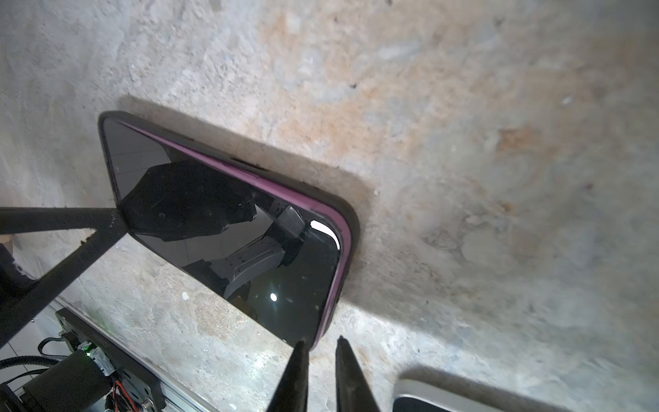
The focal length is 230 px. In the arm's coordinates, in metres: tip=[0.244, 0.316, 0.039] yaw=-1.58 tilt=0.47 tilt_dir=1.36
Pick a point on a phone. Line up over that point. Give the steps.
Phone: at (257, 233)
Going straight down, the gripper lands at: (329, 327)
Offset right in the picture: about -0.034 m
Offset up in the picture: about 0.039 m
Picture right, in the arm's axes = (cos(yaw), sin(yaw)) = (cos(-1.58), sin(-1.58)) = (-0.009, -1.000)
Picture up, in the arm's axes = (-sin(yaw), cos(yaw)) = (1.000, -0.009)
Move = offset right * picture right + offset up * picture up = -0.034 * (-0.009, -1.000) + 0.039 * (1.000, -0.009) = (0.039, 0.034) m
New position = tip + move = (0.244, 0.316) + (0.039, 0.034) = (0.283, 0.350) m
Distance to move = sqrt(0.039^2 + 0.034^2) = 0.052 m
Lined up to begin with (within 0.02 m)? 0.052 >= 0.02, so no
